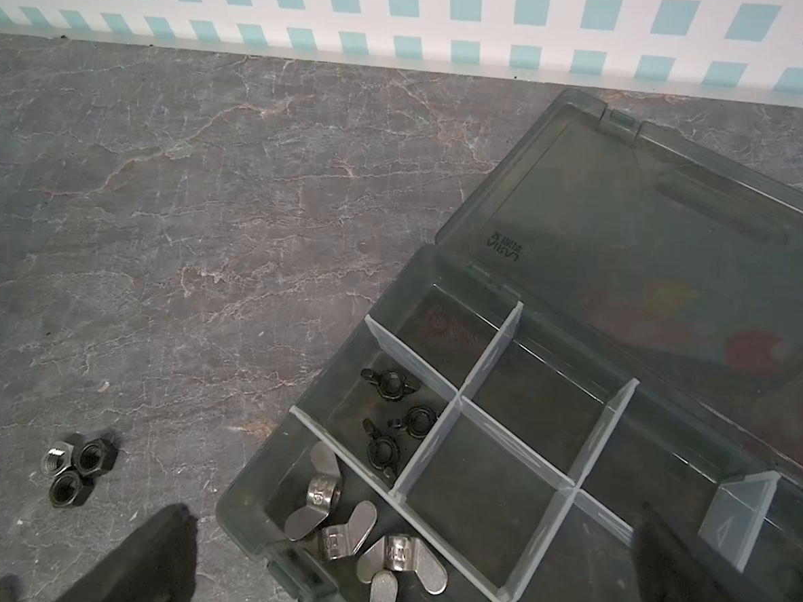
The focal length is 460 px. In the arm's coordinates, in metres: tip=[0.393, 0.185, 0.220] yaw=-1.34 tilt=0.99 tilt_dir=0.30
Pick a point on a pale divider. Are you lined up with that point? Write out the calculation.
Pale divider: at (345, 456)
Going straight down, the gripper lands at: (446, 552)
Error right in the picture ≈ -0.052 m
Error up in the picture ≈ 0.041 m
Picture right, in the arm's axes = (cos(yaw), sin(yaw)) = (cos(-1.34), sin(-1.34)) = (0.229, -0.973)
Picture up, in the arm's axes = (-sin(yaw), cos(yaw)) = (0.973, 0.229)
Move = error right × picture right + error up × picture up = -0.052 × (0.229, -0.973) + 0.041 × (0.973, 0.229) = (0.028, 0.060) m
Target = tip + move = (0.393, 0.185) + (0.028, 0.060) = (0.421, 0.245) m
Length of the move = √(0.028² + 0.060²) = 0.066 m
Lined up (within 0.02 m)? 0.066 ≥ 0.02, so no
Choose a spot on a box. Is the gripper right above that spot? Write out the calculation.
Box: at (260, 522)
Going straight down, the gripper lands at: (446, 552)
Error right in the picture ≈ -0.112 m
Error up in the picture ≈ 0.014 m
Picture right, in the arm's axes = (cos(yaw), sin(yaw)) = (cos(-1.34), sin(-1.34)) = (0.229, -0.973)
Picture up, in the arm's axes = (-sin(yaw), cos(yaw)) = (0.973, 0.229)
Move = error right × picture right + error up × picture up = -0.112 × (0.229, -0.973) + 0.014 × (0.973, 0.229) = (-0.012, 0.112) m
Target = tip + move = (0.393, 0.185) + (-0.012, 0.112) = (0.381, 0.297) m
Length of the move = √((-0.012)² + 0.112²) = 0.113 m
Lined up (within 0.02 m)? 0.113 ≥ 0.02, so no
